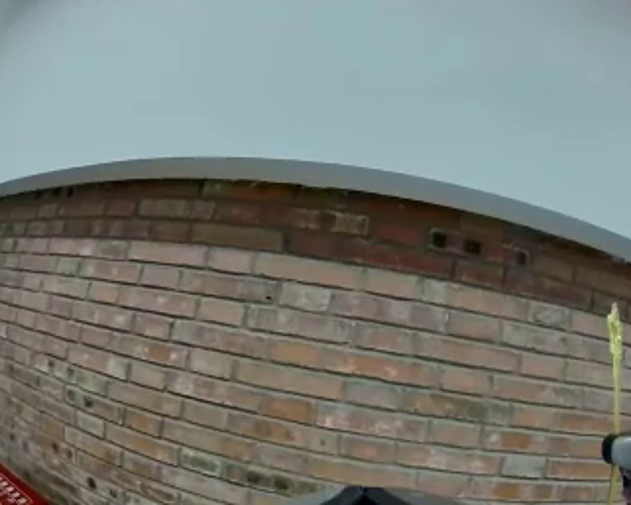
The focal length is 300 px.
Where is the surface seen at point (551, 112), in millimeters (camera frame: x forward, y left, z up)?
(530, -476, 334)

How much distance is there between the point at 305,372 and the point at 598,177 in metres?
0.736

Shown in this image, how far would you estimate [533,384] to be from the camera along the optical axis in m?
0.486

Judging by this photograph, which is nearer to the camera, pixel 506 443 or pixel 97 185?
pixel 506 443

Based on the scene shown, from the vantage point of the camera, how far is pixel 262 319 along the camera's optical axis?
62.2 centimetres

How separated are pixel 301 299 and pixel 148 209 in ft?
1.578

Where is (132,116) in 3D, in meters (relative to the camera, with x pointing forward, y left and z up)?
(0.683, 0.432, 0.344)

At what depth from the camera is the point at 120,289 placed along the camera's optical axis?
0.710 metres

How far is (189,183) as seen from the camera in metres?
0.759

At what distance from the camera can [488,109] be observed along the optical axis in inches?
21.49

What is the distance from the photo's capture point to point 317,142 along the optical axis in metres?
0.566

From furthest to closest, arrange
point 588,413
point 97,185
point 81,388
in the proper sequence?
point 97,185 > point 81,388 > point 588,413

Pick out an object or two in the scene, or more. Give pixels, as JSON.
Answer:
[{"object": "stick", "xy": [616, 362]}]

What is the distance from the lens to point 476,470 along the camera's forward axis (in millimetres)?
446

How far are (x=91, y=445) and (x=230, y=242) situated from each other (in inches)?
26.33

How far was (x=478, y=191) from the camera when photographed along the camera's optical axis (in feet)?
1.636

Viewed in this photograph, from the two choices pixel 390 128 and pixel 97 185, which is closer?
pixel 390 128

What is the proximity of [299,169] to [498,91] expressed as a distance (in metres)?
0.442
